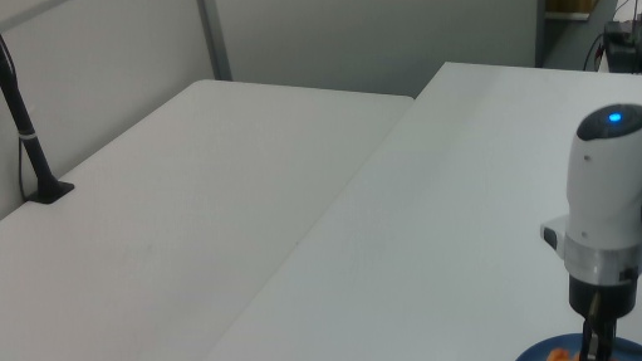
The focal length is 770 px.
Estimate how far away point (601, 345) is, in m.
0.871
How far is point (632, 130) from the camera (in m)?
0.732
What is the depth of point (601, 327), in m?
0.860
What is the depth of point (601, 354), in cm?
90.4
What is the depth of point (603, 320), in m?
0.854
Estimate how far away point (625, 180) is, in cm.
74.8
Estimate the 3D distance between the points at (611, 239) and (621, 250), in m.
0.017
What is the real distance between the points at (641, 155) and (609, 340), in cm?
24.1
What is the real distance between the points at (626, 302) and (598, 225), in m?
0.111
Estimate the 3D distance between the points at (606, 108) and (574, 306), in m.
0.225
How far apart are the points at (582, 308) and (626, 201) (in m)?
0.150
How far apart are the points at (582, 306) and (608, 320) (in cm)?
3.2
